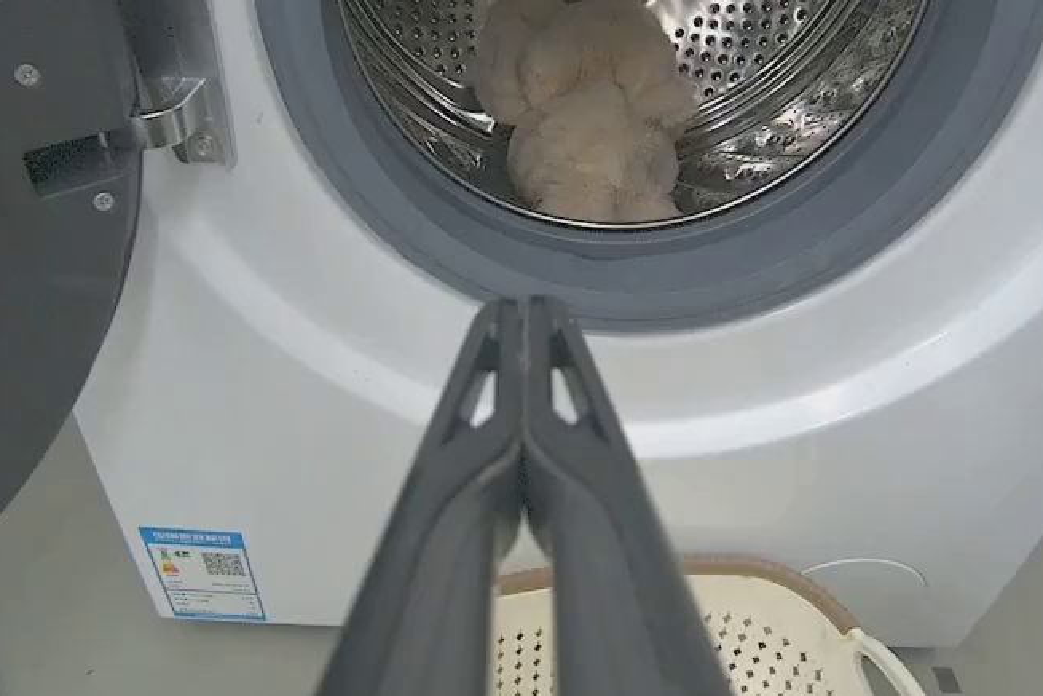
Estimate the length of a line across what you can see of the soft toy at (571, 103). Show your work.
True span ≈ 18.0 cm
Edge pixels: (475, 92), (689, 118)
Span in the image = sqrt((689 - 475)^2 + (118 - 92)^2) = 216 px
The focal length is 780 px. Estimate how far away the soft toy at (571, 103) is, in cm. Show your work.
Depth = focal length * true span / span in the image = 780 * 18.0 / 216 = 65.0 cm
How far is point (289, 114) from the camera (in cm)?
36.2
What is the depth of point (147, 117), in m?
0.32
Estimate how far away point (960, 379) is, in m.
0.42
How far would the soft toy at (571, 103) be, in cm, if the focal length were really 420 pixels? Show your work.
Depth = focal length * true span / span in the image = 420 * 18.0 / 216 = 35.0 cm
